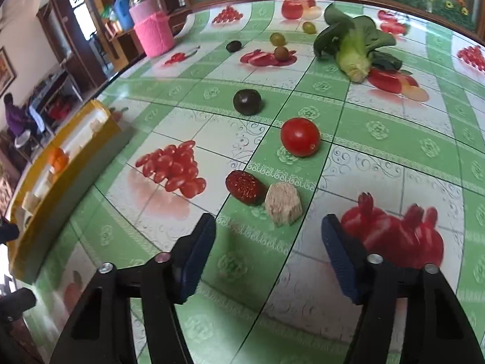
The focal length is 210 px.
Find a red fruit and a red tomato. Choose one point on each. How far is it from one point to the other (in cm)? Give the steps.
Red fruit: pixel (244, 187), depth ≈ 13.7 cm
Red tomato: pixel (299, 135), depth ≈ 14.9 cm
Gap across the image ≈ 5.3 cm
Depth gap = 14.9 - 13.7 = 1.2 cm
Total distance = √(gap across the image² + depth gap²) = √(5.3² + 1.2²) = 5.4 cm
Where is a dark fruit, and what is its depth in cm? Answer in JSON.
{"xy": [246, 101], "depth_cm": 19.1}
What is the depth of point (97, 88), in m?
2.56
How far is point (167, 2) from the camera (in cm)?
105.1
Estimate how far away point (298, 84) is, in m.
0.23
